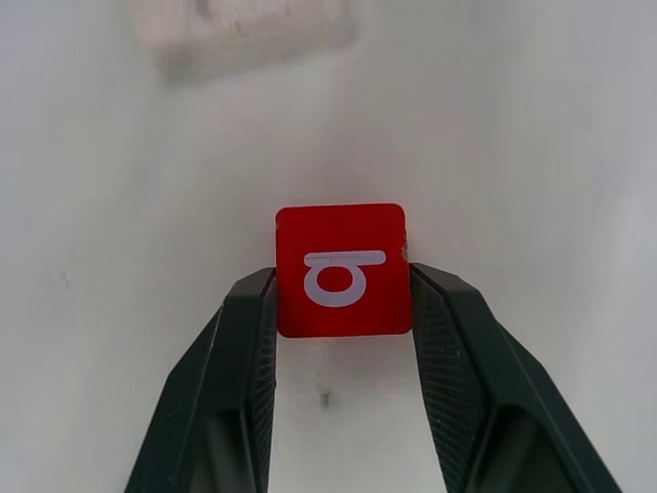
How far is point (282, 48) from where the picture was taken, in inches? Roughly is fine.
4in
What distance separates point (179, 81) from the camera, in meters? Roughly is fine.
0.11m
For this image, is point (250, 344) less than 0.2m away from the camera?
yes
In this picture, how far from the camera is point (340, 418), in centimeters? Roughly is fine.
9cm
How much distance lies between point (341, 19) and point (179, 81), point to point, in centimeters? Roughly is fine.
5cm
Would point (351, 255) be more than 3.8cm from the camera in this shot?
yes
